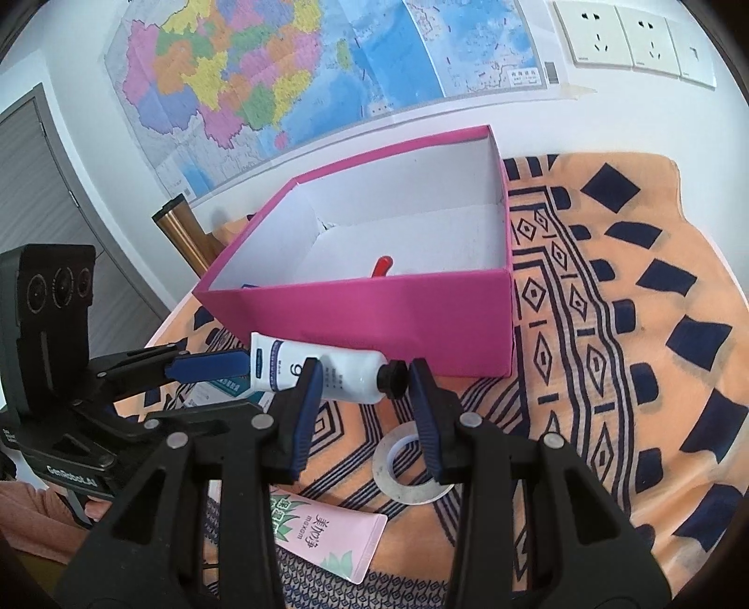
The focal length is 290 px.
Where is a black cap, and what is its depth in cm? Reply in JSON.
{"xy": [393, 375], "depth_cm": 11.9}
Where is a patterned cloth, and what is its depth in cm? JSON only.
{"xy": [602, 326], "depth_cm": 16.6}
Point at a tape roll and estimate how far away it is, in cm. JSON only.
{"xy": [430, 491], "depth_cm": 13.9}
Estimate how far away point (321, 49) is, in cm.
28.5
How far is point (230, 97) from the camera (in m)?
0.382
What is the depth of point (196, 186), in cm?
59.5
